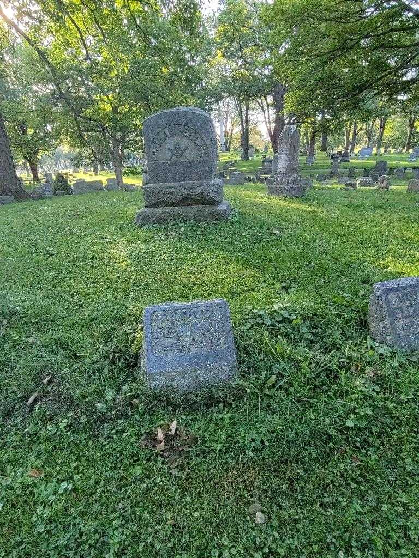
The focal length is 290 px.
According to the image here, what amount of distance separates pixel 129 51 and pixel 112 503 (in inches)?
479

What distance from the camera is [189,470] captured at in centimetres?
192

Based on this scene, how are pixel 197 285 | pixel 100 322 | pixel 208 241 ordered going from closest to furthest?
pixel 100 322 < pixel 197 285 < pixel 208 241

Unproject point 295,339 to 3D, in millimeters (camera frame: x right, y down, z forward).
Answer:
(827, 580, 2809)

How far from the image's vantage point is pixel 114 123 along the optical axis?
15594mm

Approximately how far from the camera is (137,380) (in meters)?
2.49

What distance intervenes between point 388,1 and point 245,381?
1120cm

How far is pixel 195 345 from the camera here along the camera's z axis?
2.41m

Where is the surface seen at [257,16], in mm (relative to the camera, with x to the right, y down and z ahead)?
(3511, -19320, 21469)

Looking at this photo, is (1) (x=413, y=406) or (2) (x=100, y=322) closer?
(1) (x=413, y=406)

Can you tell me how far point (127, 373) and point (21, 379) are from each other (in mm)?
966

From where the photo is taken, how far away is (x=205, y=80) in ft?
83.4

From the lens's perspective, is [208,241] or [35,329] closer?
[35,329]

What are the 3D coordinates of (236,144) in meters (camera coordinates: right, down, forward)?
(6.20, -30.90, 67.06)

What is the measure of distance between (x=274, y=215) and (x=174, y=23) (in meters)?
5.18

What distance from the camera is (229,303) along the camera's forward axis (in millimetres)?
3236

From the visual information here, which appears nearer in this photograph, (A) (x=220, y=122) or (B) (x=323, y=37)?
(B) (x=323, y=37)

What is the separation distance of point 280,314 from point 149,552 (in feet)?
6.92

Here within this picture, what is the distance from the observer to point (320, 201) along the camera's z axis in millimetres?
8539

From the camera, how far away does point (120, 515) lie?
170cm

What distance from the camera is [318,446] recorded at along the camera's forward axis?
2.01m

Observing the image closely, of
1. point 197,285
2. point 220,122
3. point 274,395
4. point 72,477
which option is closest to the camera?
point 72,477

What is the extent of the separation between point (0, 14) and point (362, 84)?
412 inches
